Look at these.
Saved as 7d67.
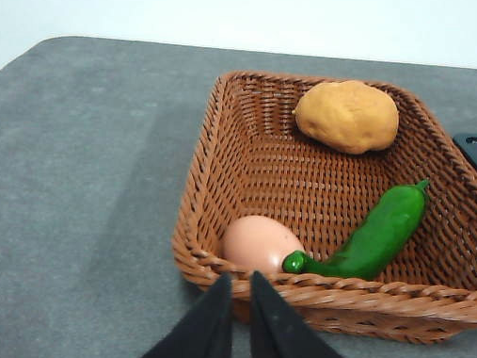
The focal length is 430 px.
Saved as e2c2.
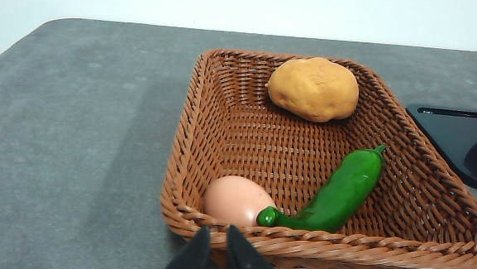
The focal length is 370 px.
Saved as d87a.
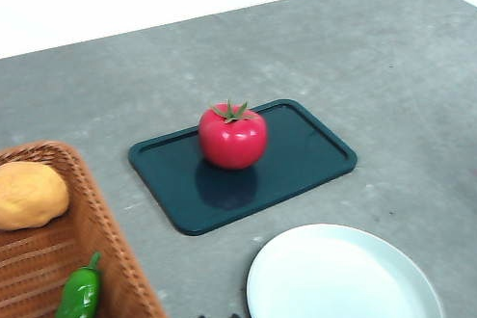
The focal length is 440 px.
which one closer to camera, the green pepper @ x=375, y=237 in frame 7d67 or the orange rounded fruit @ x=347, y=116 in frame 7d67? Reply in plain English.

Comparing how far the green pepper @ x=375, y=237 in frame 7d67 and the orange rounded fruit @ x=347, y=116 in frame 7d67 are from the camera, the nearer is the green pepper.

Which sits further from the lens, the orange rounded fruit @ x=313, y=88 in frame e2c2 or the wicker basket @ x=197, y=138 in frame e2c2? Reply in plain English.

Of the wicker basket @ x=197, y=138 in frame e2c2 and the orange rounded fruit @ x=313, y=88 in frame e2c2, the one farther from the camera is the orange rounded fruit.

